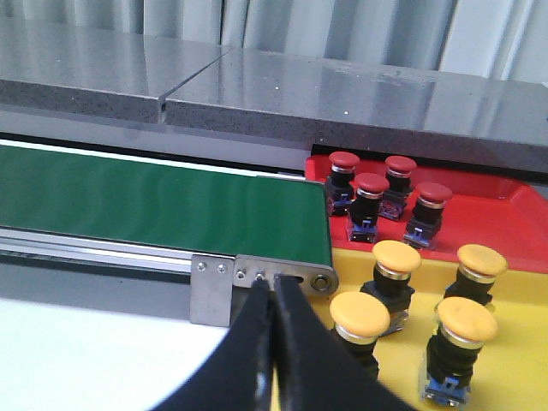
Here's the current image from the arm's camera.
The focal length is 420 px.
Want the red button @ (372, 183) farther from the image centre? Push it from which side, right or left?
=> left
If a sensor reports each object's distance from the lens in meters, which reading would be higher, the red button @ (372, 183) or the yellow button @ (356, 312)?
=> the red button
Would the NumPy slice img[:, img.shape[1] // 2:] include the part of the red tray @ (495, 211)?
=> yes
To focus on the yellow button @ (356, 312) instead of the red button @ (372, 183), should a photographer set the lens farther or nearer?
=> nearer
